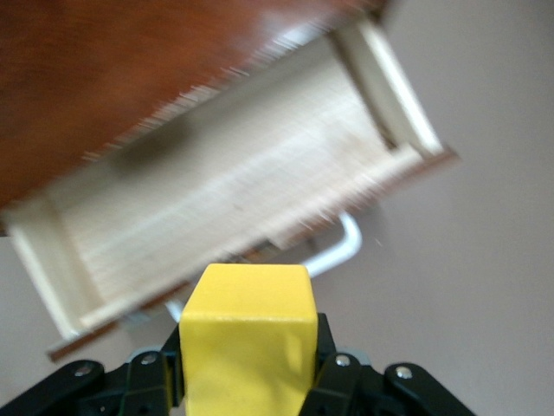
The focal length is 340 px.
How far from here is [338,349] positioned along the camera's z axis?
125 millimetres

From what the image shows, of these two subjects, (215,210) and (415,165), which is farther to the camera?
(215,210)

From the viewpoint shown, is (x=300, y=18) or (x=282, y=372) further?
(x=300, y=18)

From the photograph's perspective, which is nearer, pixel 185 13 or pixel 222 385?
pixel 222 385

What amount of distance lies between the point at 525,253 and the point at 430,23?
0.30m

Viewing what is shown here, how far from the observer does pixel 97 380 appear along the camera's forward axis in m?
0.11

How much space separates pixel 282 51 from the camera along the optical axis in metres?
0.21

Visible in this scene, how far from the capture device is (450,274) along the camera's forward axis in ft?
1.33

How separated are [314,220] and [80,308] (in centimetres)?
21.1

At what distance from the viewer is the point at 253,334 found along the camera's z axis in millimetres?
119

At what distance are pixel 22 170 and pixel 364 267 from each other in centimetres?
35.0

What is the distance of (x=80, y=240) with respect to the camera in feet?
1.01

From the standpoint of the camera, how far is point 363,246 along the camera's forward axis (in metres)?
0.41

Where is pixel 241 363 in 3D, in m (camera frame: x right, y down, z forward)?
(-0.014, 0.056, 0.122)

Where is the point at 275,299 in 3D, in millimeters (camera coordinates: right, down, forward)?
(-1, 35, 130)

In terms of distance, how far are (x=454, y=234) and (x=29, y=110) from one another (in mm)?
434

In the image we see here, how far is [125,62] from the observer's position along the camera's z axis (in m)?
0.22
